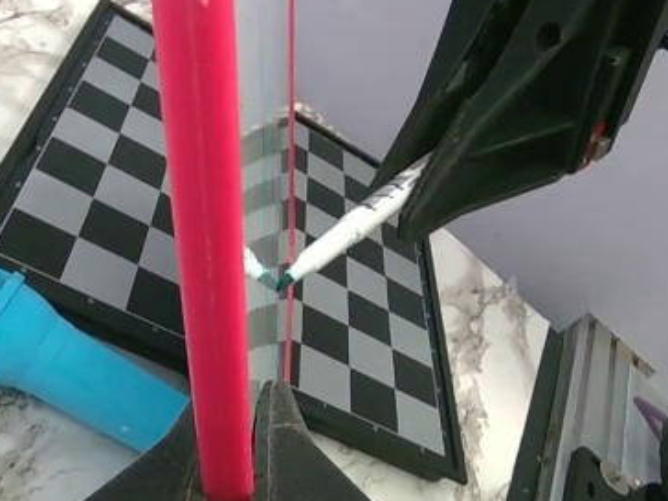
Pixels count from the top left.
Measured point to point, the point at column 98, row 419 and the marker at column 347, row 228 are one hundred fifty-four millimetres apart.
Of the marker at column 347, row 228 and the point at column 61, row 373, the shallower in depth is the marker at column 347, row 228.
Of the point at column 100, row 142 and the point at column 101, row 290, the one farther from the camera is the point at column 100, row 142.
From the lens, the point at column 542, row 369 is about six hundred thirty-five millimetres away.
The point at column 261, row 413 has a depth from the camera of one hundred nineteen millimetres.
The camera is separated from the point at column 98, row 419 by three hundred ten millimetres.
The vector from the point at column 100, row 142 to the point at column 384, row 397 has a length of two hundred thirty-seven millimetres.
In this image, the depth of the point at column 384, row 397 is roughly four hundred forty-four millimetres.
